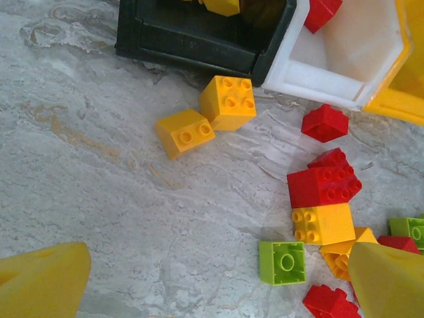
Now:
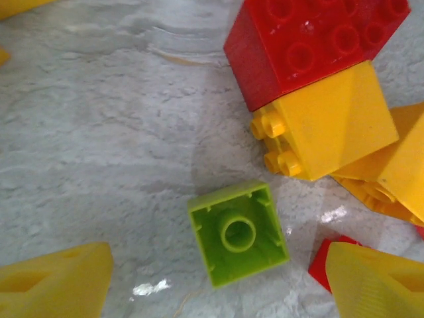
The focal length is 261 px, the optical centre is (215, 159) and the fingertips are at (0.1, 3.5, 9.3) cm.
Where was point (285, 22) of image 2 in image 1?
[328, 181]
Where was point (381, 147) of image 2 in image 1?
[349, 239]
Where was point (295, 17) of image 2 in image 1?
[331, 180]
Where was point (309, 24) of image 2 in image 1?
[333, 183]
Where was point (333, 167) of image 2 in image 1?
[331, 242]
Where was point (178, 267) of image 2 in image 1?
[243, 277]
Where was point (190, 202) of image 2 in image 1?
[258, 242]
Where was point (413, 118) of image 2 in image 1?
[361, 232]
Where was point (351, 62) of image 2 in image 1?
[344, 201]
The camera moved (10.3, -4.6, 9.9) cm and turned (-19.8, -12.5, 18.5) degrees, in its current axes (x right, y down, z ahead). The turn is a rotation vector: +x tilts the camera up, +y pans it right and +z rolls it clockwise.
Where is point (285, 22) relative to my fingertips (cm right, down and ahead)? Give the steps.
In image 1: (328, 181)
Lens distortion: small
With the camera's turn undone = (328, 181) rotated by (19.8, 12.5, -18.5) degrees = (399, 31)
Parallax in x = 399 − 285 = 114 px
Pixels from centre = 399 − 215 = 184 px
Depth = (focal length × move right − pixels from centre × move ahead) / parallax = (261 × 10.3 − 184 × 9.9) / 114 = (2688.3 − 1821.6) / 114 = 866.7 / 114 = 7.6 cm
Right of the camera = (x − centre x) × depth / focal length = (285 − 215) × 7.6 / 261 = 2.0 cm
Down from the camera = (y − centre y) × depth / focal length = (22 − 159) × 7.6 / 261 = -4.0 cm
From the fingertips = (right, down, depth) − fingertips = (2.0, -4.0, 7.6) − (0.1, 3.5, 9.3) = (1.9, -7.5, -1.7) cm
Would the fingertips close on that exact spot? no
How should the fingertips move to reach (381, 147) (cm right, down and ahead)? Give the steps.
In image 1: (349, 239)
Lens distortion: small
With the camera's turn undone = (349, 239) rotated by (19.8, 12.5, -18.5) degrees = (435, 90)
Parallax in y = 90 − 147 = -57 px
Pixels from centre = 90 − 159 = -69 px
Depth = (focal length × move down − pixels from centre × move ahead) / parallax = (261 × (-4.6) − (-69) × 9.9) / (-57) = (-1200.6 − (-683.1)) / (-57) = -517.5 / (-57) = 9.1 cm
Right of the camera = (x − centre x) × depth / focal length = (381 − 215) × 9.1 / 261 = 5.8 cm
Down from the camera = (y − centre y) × depth / focal length = (147 − 159) × 9.1 / 261 = -0.4 cm
From the fingertips = (right, down, depth) − fingertips = (5.8, -0.4, 9.1) − (0.1, 3.5, 9.3) = (5.7, -3.9, -0.2) cm
Would the fingertips close on that exact spot? no
